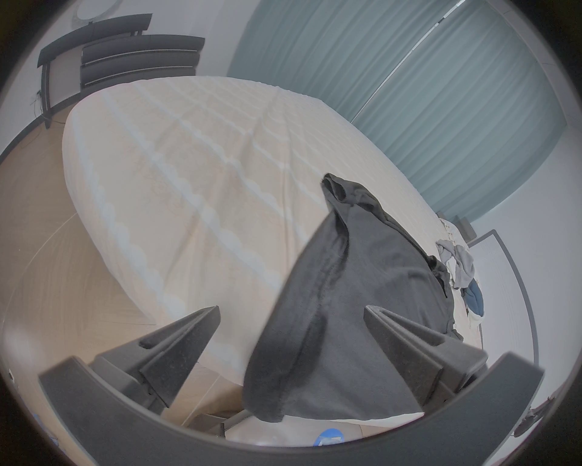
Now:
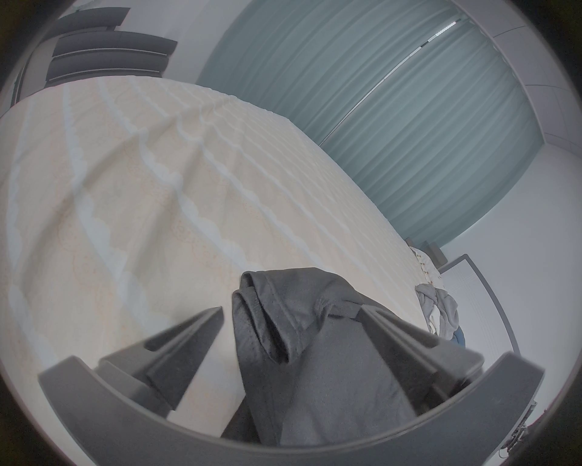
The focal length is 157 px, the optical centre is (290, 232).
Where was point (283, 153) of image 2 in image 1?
[327, 129]
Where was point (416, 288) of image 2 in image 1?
[437, 241]
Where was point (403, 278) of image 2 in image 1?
[423, 227]
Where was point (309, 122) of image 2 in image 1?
[340, 100]
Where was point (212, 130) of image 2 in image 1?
[285, 115]
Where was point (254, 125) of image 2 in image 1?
[303, 109]
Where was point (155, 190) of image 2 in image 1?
[282, 142]
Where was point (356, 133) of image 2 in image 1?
[385, 109]
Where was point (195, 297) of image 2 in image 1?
[309, 177]
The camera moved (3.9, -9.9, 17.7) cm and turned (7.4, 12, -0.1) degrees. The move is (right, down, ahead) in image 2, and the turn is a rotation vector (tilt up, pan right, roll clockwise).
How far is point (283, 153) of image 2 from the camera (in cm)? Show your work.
Same point in image 1: (327, 129)
Lens distortion: too large to triangulate
Estimated depth ≈ 36.9 cm
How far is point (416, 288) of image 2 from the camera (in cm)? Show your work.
Same point in image 1: (437, 241)
Lens distortion: too large to triangulate
Estimated depth ≈ 50.0 cm
